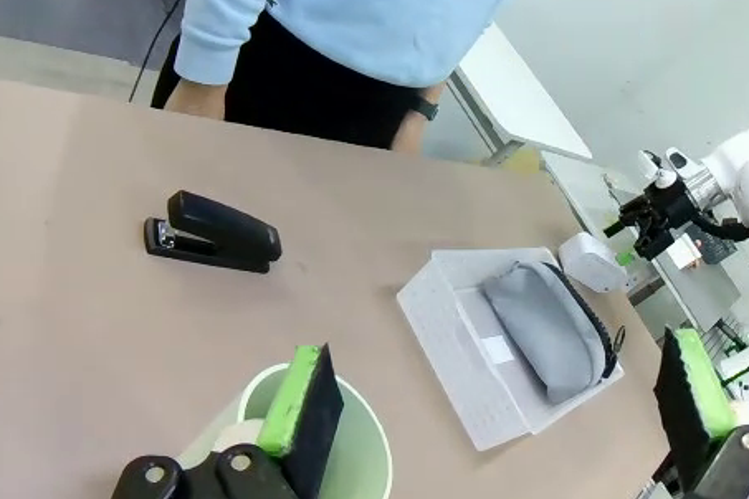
### which one's actually smaller, the black stapler or the grey zip pouch?
A) the black stapler
B) the grey zip pouch
A

### To reach the grey zip pouch, does the black stapler need to go left or right, judging by the image?
A) right
B) left
A

### To reach the grey zip pouch, which is stationary, would the pale green cup move closer to the camera or farther from the camera?
A) closer
B) farther
B

### Okay, so there's the black stapler. Is the grey zip pouch farther from the camera than that, or closer?
A) farther
B) closer
A

### If the robot picked up the pale green cup and carried it over to the black stapler, would it move up or down in the image?
A) down
B) up
B

### Could you check if the pale green cup is to the left or right of the black stapler in this image?
A) left
B) right
B

